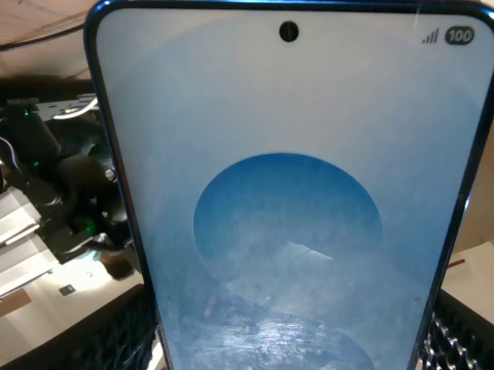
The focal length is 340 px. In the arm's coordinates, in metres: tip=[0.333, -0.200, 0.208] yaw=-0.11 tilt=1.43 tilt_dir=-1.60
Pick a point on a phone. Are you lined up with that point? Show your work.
Phone: at (296, 111)
Spot straight below the gripper: (288, 303)
Offset right in the picture ≈ 0.028 m
Offset up in the picture ≈ 0.010 m
Picture right, in the arm's axes = (cos(yaw), sin(yaw)) = (cos(-0.11), sin(-0.11)) = (0.994, -0.110)
Picture up, in the arm's axes = (-sin(yaw), cos(yaw)) = (0.110, 0.994)
Move = offset right × picture right + offset up × picture up = 0.028 × (0.994, -0.110) + 0.010 × (0.110, 0.994) = (0.029, 0.007) m
Target = tip + move = (0.333, -0.200) + (0.029, 0.007) = (0.362, -0.193) m
Length of the move = √(0.029² + 0.007²) = 0.030 m
Lined up (within 0.02 m)? 0.030 ≥ 0.02, so no
